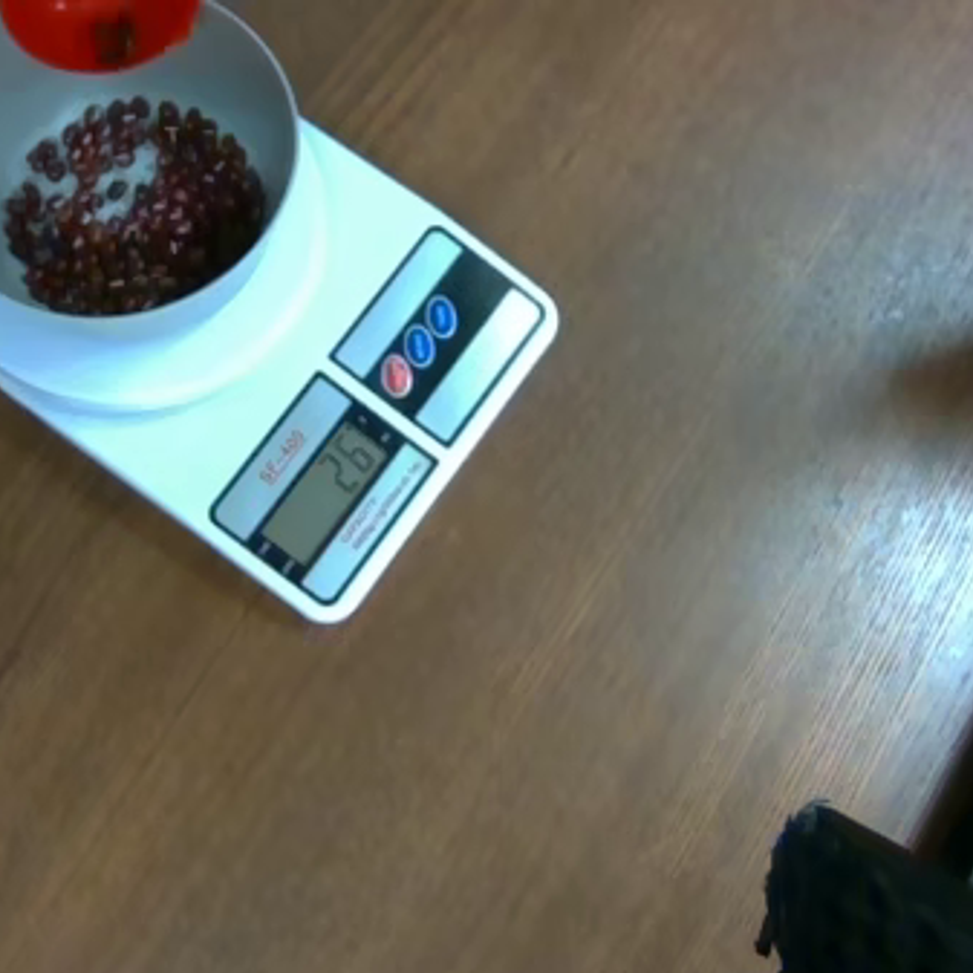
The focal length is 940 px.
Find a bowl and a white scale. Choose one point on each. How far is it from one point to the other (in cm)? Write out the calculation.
Bowl: pixel (7, 102), depth ≈ 32.1 cm
White scale: pixel (301, 446), depth ≈ 34.1 cm
Difference in the image plane ≈ 15.4 cm
Depth difference = 34.1 - 32.1 = 2.0 cm
Straight-line distance = sqrt(difference in the image plane^2 + depth difference^2) = sqrt(15.4^2 + 2.0^2) = 15.5 cm
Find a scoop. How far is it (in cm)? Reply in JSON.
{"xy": [102, 44], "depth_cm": 27.2}
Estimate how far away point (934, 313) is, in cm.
37.9
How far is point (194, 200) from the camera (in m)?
0.329
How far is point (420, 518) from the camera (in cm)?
34.4
